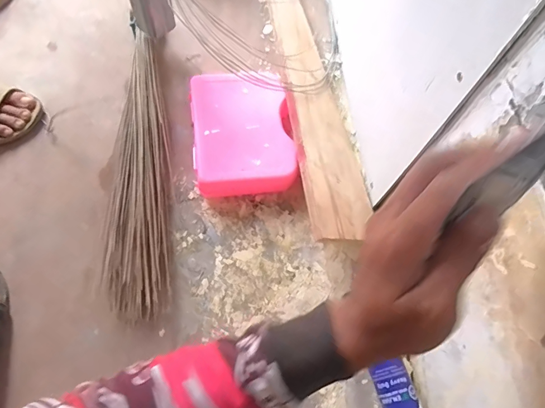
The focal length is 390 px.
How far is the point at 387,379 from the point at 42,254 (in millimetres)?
522

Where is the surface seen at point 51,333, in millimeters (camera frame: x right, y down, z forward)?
(-318, 185, 547)

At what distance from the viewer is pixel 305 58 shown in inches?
27.78

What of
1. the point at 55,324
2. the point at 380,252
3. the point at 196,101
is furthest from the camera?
the point at 196,101

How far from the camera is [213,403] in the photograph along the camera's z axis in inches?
10.77

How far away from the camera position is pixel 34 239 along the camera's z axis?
0.588 meters

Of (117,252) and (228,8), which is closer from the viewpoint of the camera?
(117,252)

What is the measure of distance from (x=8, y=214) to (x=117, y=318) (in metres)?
0.246

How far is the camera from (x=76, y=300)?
1.840 ft

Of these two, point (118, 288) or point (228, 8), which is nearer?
point (118, 288)

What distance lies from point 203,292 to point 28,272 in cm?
26.4

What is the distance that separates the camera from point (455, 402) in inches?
17.61

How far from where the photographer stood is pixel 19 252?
1.904 feet

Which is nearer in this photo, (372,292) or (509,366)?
(372,292)

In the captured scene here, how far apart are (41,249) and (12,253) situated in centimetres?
4.4

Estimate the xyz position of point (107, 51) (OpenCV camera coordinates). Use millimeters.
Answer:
(-334, -309, 776)

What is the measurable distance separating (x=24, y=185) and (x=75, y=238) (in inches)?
5.38

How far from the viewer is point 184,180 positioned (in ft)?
2.136

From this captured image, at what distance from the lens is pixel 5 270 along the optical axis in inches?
22.35

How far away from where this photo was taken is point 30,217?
599 mm

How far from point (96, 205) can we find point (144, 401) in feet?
1.284

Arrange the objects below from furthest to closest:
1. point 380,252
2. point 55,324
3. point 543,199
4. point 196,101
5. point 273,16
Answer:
point 273,16
point 196,101
point 55,324
point 543,199
point 380,252

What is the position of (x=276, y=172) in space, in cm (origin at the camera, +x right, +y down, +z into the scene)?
(0.5, -4.9, 60.5)
